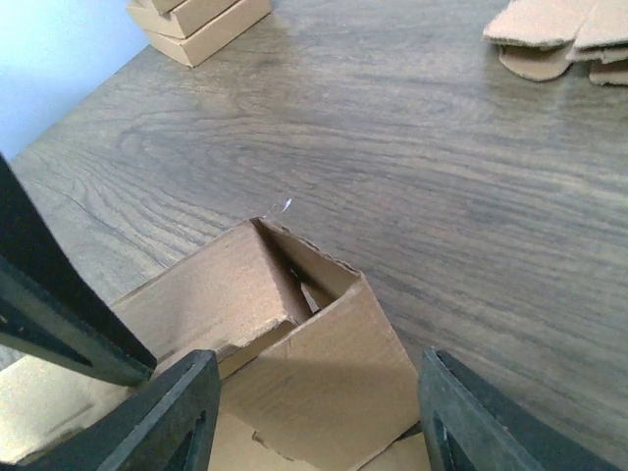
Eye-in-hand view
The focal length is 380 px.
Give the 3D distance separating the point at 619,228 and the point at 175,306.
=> Roughly 19.3 cm.
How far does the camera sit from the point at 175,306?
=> 11.8 cm, roughly.
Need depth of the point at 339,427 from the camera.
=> Estimated at 12.7 cm.
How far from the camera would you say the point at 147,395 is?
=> I'd say 6.8 cm.
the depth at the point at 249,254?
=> 12.3 cm.
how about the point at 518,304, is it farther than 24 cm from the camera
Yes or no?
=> No
